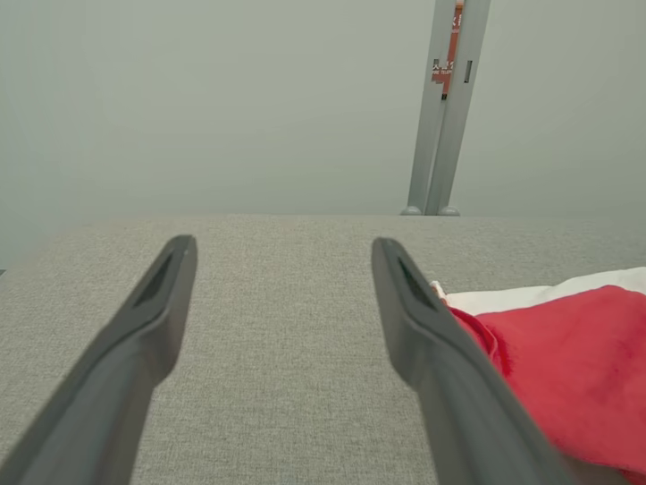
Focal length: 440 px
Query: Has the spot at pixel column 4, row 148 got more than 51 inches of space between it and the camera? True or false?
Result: False.
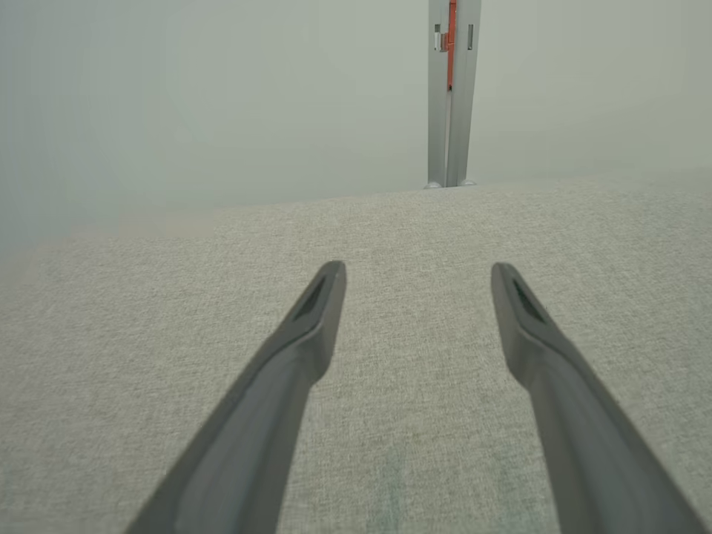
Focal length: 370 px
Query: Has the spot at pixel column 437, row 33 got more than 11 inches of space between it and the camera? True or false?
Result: True.
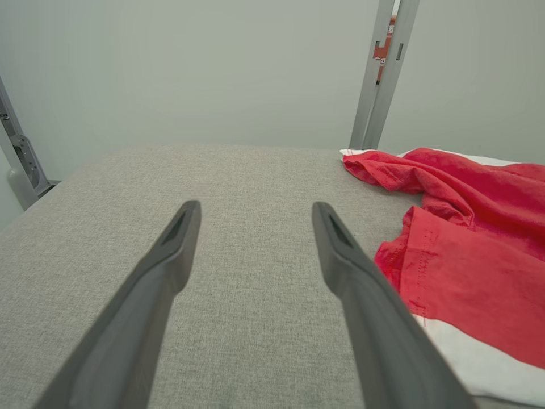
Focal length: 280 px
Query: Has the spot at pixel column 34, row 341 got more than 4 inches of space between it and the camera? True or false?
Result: True.
